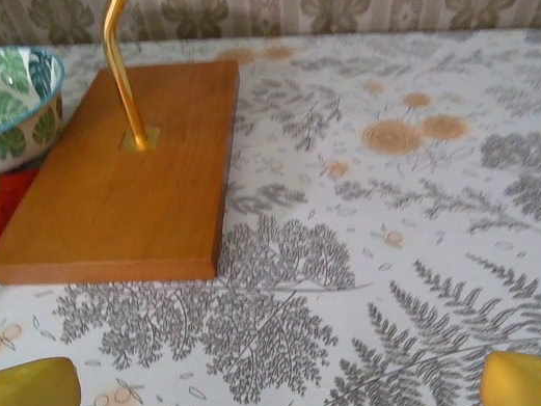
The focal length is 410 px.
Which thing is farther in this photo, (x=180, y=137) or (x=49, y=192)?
(x=180, y=137)

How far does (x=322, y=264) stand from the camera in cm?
21.8

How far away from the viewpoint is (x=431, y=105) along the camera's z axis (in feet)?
1.041

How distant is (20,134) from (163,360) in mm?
163

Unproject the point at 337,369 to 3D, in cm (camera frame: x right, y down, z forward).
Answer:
(3.0, 7.4, 17.7)

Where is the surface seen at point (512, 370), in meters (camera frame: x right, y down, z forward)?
(0.050, 0.034, 0.080)

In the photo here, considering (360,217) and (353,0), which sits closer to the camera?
(360,217)

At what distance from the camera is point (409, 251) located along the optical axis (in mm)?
220

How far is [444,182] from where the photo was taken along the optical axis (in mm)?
256

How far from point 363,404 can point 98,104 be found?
0.275 metres

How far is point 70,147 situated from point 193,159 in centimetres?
8.9

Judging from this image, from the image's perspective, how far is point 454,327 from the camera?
187 mm

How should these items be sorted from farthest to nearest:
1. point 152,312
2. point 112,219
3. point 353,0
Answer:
point 353,0, point 112,219, point 152,312

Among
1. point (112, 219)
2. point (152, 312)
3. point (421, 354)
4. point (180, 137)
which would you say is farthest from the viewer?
point (180, 137)

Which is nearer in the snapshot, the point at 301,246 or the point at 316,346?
the point at 316,346

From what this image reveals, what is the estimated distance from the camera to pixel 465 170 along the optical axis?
263mm

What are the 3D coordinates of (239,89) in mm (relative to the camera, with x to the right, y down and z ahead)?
(-27, -96, 350)

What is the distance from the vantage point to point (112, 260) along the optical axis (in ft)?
0.678

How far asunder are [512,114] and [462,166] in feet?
0.260

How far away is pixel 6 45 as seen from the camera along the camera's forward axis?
0.454 m

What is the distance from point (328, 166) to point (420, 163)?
6.1 cm

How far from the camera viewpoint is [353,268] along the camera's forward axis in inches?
8.45
